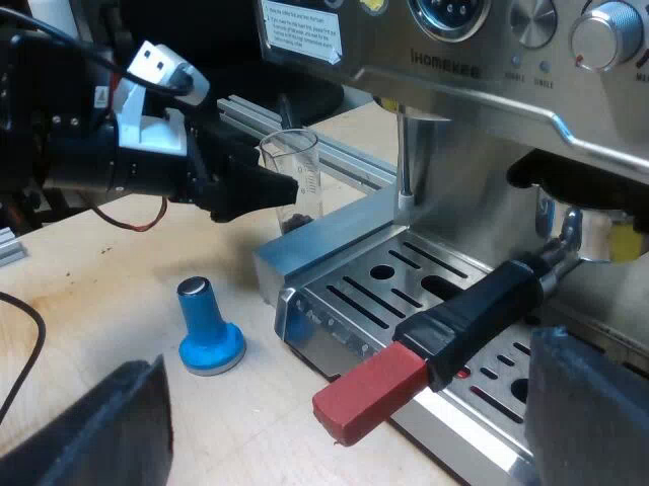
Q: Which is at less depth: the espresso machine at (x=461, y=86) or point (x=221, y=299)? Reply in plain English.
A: In the depth comparison of the espresso machine at (x=461, y=86) and point (x=221, y=299), the closer one is the espresso machine at (x=461, y=86).
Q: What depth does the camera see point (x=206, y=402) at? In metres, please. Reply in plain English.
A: Along the camera's viewing axis, point (x=206, y=402) is 0.455 metres out.
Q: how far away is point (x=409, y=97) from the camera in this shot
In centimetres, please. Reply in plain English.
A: From where the picture was taken, point (x=409, y=97) is about 28.9 centimetres away.
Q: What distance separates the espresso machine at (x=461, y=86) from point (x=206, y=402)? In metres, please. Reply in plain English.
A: distance from the espresso machine at (x=461, y=86) to point (x=206, y=402) is roughly 0.302 metres
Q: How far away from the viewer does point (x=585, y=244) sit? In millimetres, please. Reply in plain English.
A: Looking through the camera, point (x=585, y=244) is about 295 millimetres away.
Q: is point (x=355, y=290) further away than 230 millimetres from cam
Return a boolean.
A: true
